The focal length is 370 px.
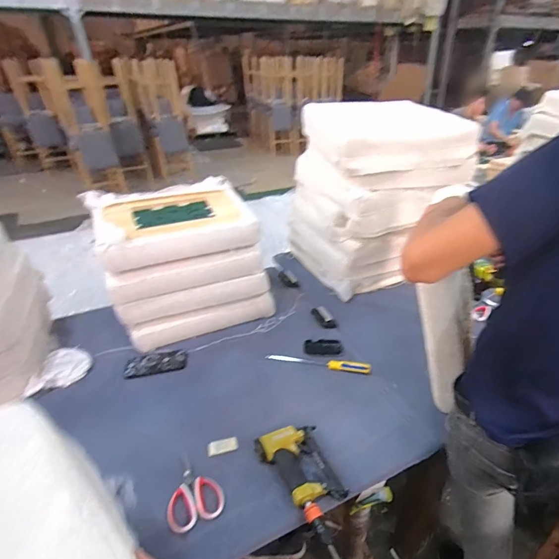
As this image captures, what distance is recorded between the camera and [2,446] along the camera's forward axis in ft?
1.83

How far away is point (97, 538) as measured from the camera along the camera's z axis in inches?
17.68

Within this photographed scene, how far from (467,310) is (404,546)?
104.8 centimetres

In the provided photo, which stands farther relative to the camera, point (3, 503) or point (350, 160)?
point (350, 160)

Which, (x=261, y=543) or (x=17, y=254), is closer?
(x=261, y=543)

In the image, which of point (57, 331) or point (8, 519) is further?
point (57, 331)

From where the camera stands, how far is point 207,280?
116.9 centimetres

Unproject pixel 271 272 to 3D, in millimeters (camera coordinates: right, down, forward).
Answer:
(-20, -19, 1617)

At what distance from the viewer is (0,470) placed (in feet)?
1.75

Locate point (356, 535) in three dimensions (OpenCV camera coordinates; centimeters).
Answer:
(22.3, 73.4, 96.0)

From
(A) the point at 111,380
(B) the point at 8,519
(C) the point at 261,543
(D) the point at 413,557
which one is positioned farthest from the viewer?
(D) the point at 413,557

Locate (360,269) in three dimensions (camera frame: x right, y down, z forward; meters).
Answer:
(0.300, -0.029, 1.312)

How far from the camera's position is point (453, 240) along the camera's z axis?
0.45m

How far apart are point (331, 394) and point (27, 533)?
2.217ft

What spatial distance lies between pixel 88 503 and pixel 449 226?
0.59m

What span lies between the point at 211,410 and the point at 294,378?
23.0 cm

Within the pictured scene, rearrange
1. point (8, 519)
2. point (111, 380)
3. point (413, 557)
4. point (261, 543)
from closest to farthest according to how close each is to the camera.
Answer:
1. point (8, 519)
2. point (261, 543)
3. point (111, 380)
4. point (413, 557)

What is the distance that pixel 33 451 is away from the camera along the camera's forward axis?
55.3 cm

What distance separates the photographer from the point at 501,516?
757 millimetres

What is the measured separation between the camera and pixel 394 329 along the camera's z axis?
3.812ft

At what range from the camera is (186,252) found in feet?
3.69

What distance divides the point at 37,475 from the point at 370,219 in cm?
103.6

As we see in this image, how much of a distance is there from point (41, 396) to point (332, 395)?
76.6 cm
